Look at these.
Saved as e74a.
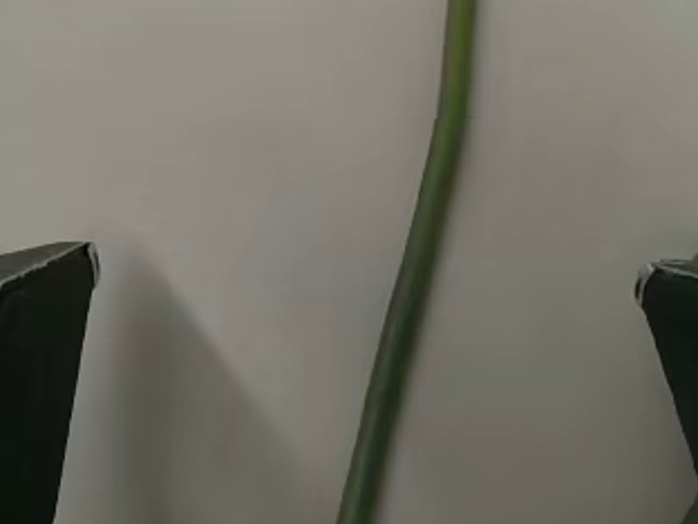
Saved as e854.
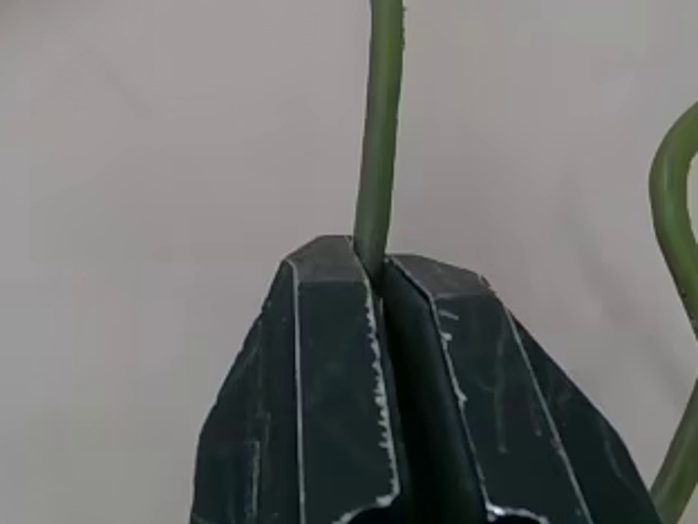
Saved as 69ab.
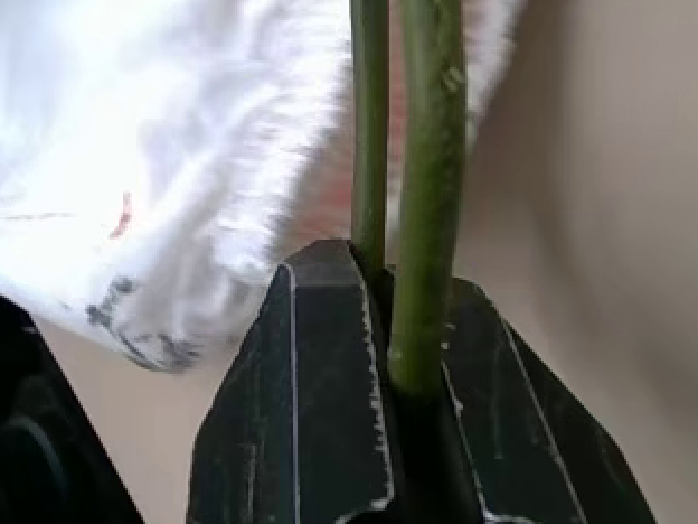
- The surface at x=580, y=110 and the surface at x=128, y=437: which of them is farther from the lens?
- The surface at x=128, y=437
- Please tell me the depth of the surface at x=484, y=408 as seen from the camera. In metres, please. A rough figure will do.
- 0.07m
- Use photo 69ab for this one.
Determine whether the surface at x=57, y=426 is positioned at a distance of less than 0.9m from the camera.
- Yes
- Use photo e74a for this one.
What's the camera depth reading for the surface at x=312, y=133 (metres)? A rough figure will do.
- 0.12m
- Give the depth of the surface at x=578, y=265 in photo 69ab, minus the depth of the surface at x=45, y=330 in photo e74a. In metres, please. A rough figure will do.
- 0.03m
